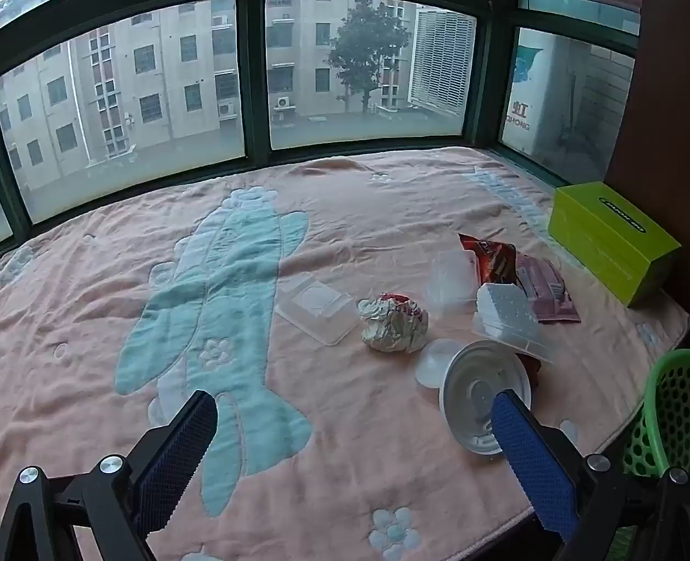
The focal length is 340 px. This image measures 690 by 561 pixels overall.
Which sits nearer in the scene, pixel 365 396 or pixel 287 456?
pixel 287 456

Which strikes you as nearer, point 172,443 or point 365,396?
point 172,443

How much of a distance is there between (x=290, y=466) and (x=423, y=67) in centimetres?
87.8

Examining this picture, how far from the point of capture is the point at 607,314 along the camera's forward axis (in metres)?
0.355

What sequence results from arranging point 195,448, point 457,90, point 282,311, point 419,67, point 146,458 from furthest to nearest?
point 457,90, point 419,67, point 282,311, point 195,448, point 146,458

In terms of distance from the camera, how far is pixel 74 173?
544 mm

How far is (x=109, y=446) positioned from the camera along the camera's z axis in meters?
0.226

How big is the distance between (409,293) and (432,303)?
1.18 inches

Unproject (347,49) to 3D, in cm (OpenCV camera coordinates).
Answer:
(0.3, -52.1, 63.2)

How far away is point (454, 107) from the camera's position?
83.0cm

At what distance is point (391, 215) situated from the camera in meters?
0.530

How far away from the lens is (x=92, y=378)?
0.921ft

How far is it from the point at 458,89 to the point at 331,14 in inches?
16.56

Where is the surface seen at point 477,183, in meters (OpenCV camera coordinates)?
(0.278, -0.208, 0.658)

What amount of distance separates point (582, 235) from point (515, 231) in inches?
4.62

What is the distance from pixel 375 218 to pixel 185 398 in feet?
1.223

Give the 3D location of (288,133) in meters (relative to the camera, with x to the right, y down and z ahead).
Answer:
(-0.129, -0.337, 0.714)

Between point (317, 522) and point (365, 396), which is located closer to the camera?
point (317, 522)

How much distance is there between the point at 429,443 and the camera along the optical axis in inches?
9.74

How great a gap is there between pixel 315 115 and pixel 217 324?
56.5cm

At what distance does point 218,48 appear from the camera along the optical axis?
0.529m

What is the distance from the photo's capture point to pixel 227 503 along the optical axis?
204 mm

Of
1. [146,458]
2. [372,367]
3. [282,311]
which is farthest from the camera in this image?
[282,311]
